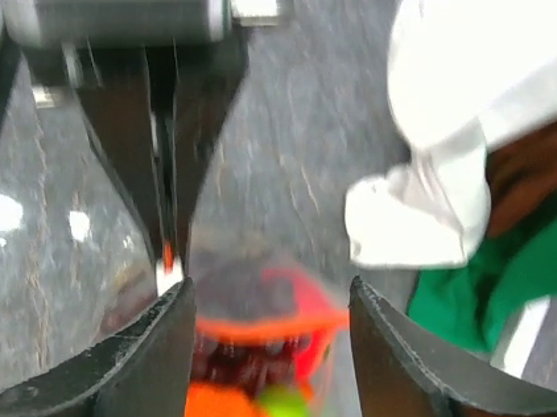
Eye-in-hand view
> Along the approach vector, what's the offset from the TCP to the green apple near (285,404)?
3.0 cm
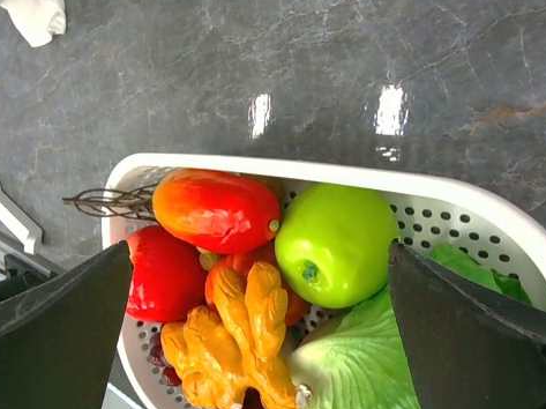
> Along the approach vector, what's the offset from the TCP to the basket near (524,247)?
2.2 cm
